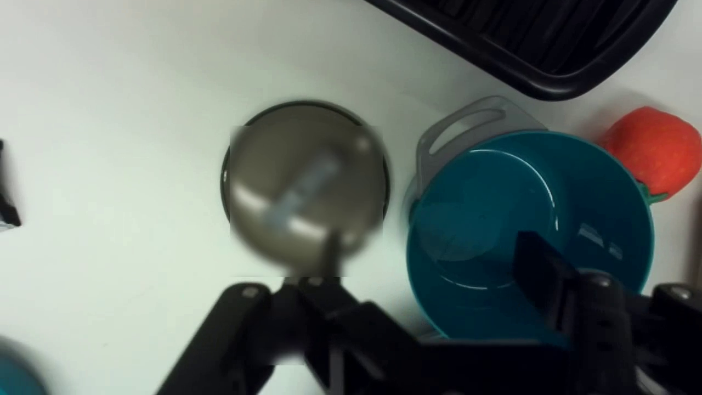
How wide must the gripper open to fit around the lid at x=305, y=169? Roughly is fine. 11 centimeters
Give the depth of the lid at x=305, y=169 relative to the camera. Roughly is fine. 27 centimeters
